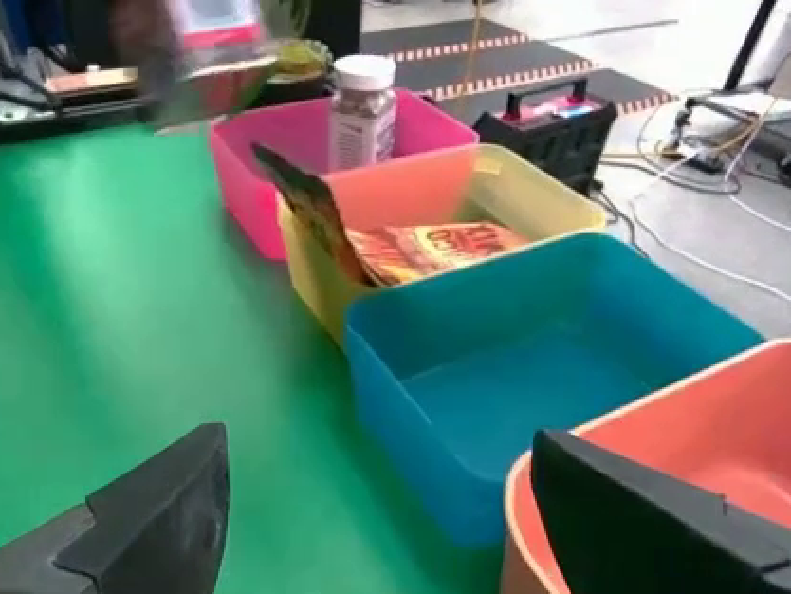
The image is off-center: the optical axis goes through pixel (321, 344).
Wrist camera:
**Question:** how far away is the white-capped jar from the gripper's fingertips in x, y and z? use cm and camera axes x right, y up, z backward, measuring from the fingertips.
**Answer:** (1.3, 19.1, -35.5)

